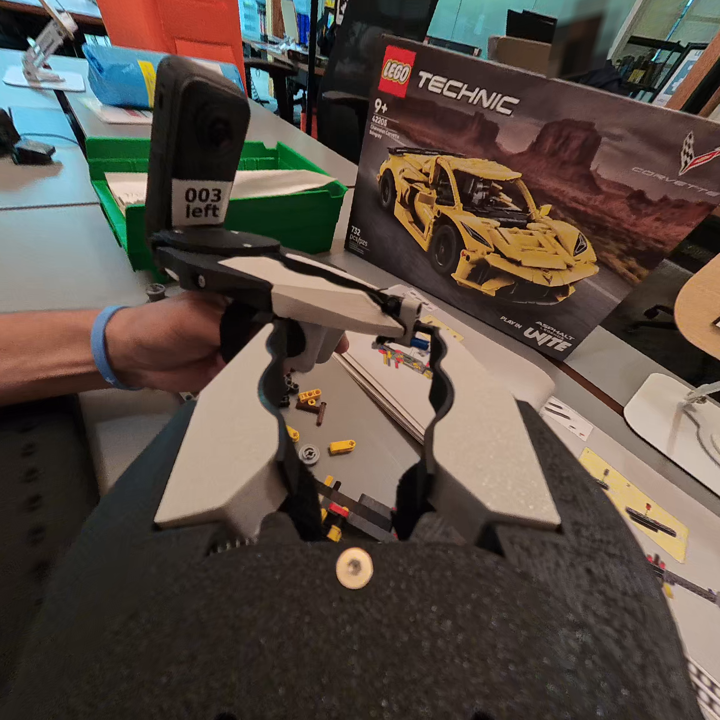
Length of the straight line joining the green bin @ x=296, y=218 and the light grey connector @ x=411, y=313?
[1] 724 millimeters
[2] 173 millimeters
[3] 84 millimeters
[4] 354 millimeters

[4] 354 millimeters

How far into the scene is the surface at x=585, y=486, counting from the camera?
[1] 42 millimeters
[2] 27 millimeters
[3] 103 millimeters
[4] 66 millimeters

[4] 66 millimeters

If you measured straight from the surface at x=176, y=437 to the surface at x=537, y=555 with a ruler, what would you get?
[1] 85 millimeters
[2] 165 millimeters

[1] 85 millimeters

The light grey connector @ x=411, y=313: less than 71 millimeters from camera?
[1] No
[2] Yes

[1] No

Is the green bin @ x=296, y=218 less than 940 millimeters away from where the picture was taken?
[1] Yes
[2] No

[1] Yes

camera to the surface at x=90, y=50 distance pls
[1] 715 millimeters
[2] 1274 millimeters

[1] 715 millimeters

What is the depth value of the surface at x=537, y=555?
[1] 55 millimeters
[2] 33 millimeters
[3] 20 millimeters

[1] 55 millimeters

